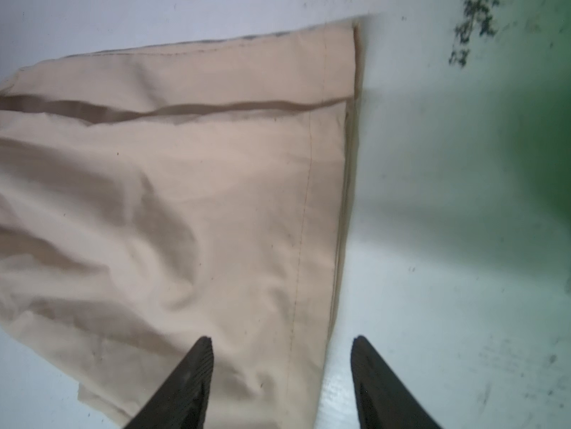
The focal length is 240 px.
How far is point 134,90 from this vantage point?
0.246 metres

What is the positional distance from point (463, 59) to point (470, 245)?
0.386 feet

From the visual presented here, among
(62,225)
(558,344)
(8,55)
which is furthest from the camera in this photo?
(8,55)

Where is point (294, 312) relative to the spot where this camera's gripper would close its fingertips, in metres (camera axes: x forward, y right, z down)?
(0.090, 0.009, 0.021)

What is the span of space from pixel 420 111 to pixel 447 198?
60mm

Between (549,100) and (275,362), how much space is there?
0.245 metres

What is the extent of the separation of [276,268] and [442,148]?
14.2 cm

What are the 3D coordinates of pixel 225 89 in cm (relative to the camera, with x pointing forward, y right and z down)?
(21.3, -5.4, -10.5)

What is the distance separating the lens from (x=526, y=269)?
14.9cm

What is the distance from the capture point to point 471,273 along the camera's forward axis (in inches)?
6.17

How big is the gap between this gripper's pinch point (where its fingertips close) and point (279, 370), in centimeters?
10.9

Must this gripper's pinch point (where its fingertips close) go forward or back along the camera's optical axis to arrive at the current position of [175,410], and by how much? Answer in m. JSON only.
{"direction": "back", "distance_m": 0.032}

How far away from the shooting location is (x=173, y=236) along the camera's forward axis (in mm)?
218

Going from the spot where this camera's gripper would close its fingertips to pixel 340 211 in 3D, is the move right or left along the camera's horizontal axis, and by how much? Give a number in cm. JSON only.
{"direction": "right", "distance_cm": 4.3}

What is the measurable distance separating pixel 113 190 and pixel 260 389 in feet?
0.700

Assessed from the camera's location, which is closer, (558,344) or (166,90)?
(558,344)

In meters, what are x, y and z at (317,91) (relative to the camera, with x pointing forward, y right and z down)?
(0.189, 0.025, -0.091)

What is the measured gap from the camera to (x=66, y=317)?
222mm

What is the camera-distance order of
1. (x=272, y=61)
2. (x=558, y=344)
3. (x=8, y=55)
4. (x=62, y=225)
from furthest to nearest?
(x=8, y=55) > (x=62, y=225) > (x=272, y=61) > (x=558, y=344)

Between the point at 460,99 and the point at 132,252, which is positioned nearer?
the point at 460,99

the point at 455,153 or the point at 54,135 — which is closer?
the point at 455,153

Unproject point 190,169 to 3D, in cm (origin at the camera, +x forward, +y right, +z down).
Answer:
(21.7, -8.6, -3.8)

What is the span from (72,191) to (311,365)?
0.259 meters

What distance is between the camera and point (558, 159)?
0.146 metres

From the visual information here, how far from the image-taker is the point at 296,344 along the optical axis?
0.602 feet

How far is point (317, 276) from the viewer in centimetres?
18.2

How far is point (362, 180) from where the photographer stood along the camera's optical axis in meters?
0.178
